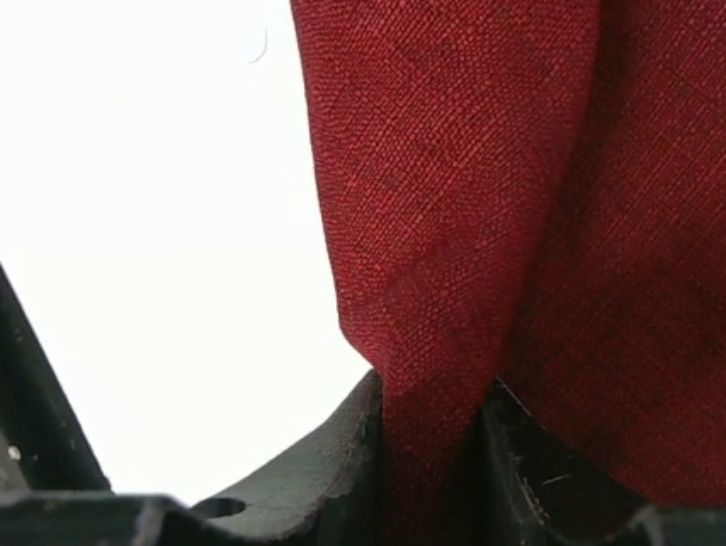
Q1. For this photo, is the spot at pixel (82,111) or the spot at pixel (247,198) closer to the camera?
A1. The spot at pixel (247,198)

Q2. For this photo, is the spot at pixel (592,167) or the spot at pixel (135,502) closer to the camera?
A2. The spot at pixel (135,502)

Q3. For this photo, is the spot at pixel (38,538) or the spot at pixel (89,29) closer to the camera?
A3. The spot at pixel (38,538)

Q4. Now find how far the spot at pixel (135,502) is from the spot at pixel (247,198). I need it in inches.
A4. Approx. 6.3 inches

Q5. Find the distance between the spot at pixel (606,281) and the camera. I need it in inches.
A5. Approx. 5.2 inches

